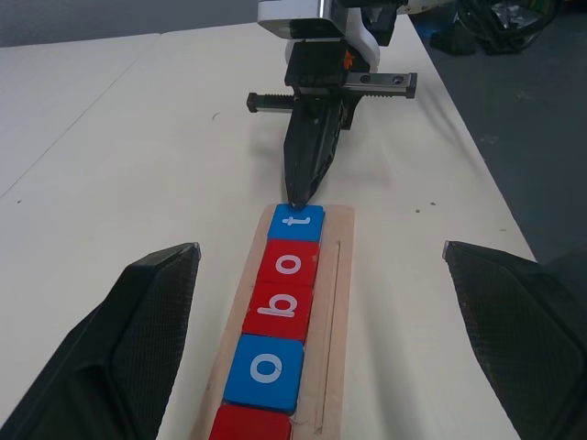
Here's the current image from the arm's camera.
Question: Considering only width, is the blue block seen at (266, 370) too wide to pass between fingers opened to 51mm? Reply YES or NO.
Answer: NO

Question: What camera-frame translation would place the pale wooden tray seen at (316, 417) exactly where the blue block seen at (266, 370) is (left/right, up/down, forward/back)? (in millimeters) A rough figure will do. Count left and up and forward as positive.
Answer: +21, +15, +11

